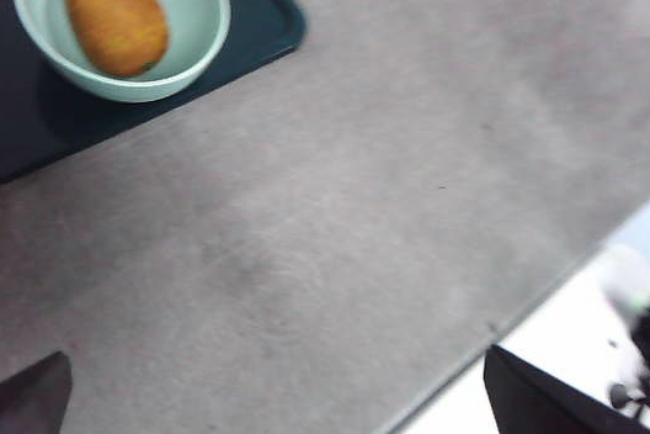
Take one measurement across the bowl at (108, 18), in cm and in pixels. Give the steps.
Real span ≈ 12.1 cm
Edges: (19, 18), (230, 18)
Apparent span = 230 - 19 = 211 px
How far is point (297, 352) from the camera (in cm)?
35.3
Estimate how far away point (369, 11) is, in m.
0.46
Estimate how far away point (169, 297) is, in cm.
34.2
